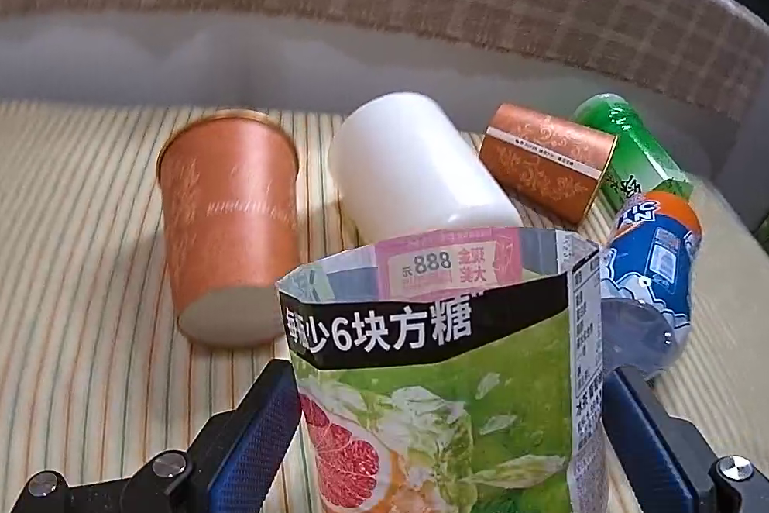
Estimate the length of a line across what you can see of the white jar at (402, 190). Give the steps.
Real size ≈ 6.8 cm
Edge pixels: (355, 222), (470, 145)
Apparent size = √((470 - 355)² + (222 - 145)²) = 138 px
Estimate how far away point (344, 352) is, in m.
0.079
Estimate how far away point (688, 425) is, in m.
0.084
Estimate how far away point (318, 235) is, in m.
0.254
